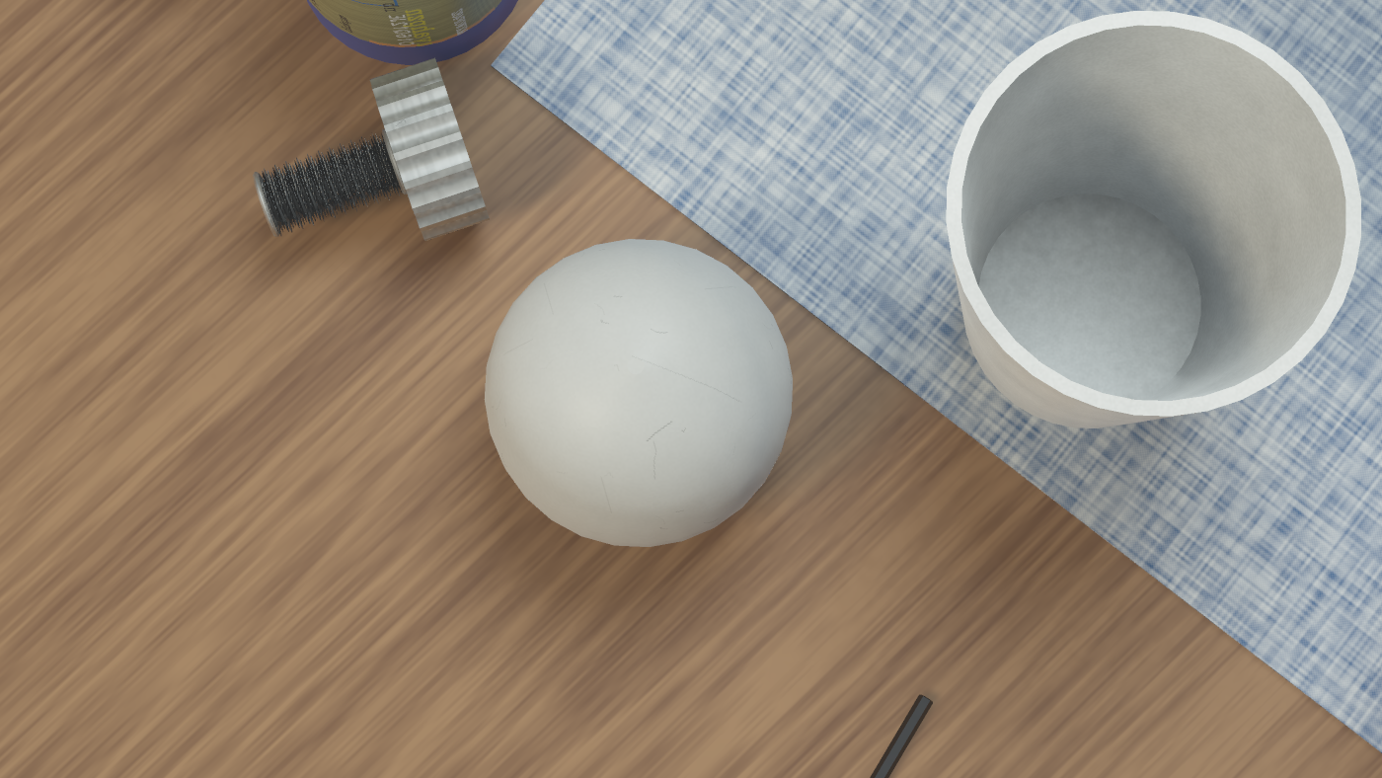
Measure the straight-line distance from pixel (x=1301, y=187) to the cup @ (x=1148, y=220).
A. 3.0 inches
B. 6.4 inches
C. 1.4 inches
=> A.
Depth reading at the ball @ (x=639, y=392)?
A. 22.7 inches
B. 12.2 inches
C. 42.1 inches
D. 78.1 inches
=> A.
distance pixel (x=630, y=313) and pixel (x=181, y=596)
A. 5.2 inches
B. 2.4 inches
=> A.
